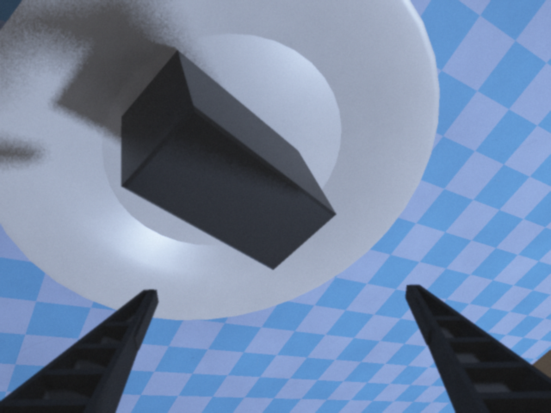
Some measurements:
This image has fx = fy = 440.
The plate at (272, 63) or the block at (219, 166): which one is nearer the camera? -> the block
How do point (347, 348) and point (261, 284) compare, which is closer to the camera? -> point (261, 284)
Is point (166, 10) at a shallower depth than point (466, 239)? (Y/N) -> Y
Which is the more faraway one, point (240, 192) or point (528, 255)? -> point (528, 255)
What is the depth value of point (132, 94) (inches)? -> 7.0 inches
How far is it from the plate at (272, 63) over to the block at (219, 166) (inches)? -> 2.5 inches
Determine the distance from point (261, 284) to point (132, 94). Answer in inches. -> 5.0 inches
